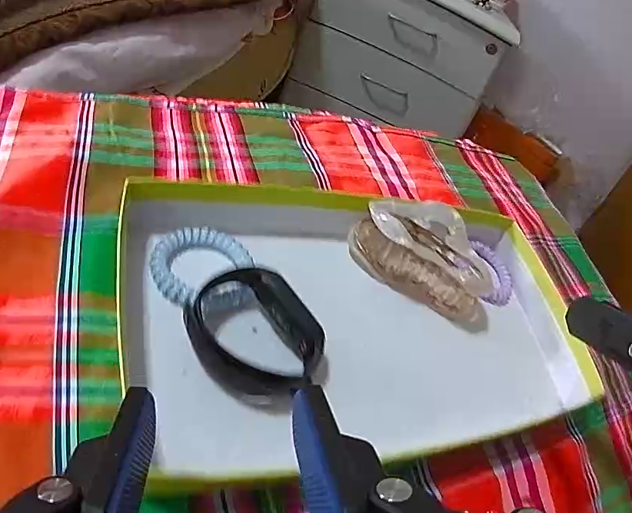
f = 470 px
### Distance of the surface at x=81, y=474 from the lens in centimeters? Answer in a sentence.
From the viewpoint of this photo, the surface at x=81, y=474 is 7.6 cm away.

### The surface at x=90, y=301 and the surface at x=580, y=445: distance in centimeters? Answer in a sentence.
The 3D distance between the surface at x=90, y=301 and the surface at x=580, y=445 comes to 31.3 cm.

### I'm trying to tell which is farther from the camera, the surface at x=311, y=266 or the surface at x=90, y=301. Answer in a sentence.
When the surface at x=311, y=266 and the surface at x=90, y=301 are compared by camera distance, the farther is the surface at x=311, y=266.

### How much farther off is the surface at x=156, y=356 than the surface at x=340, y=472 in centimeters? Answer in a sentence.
Measured from the camera, the surface at x=156, y=356 sits behind the surface at x=340, y=472 by 11.1 cm.

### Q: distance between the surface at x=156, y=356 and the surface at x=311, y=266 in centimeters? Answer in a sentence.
Measured in 3D, the distance from the surface at x=156, y=356 to the surface at x=311, y=266 is 10.7 cm.

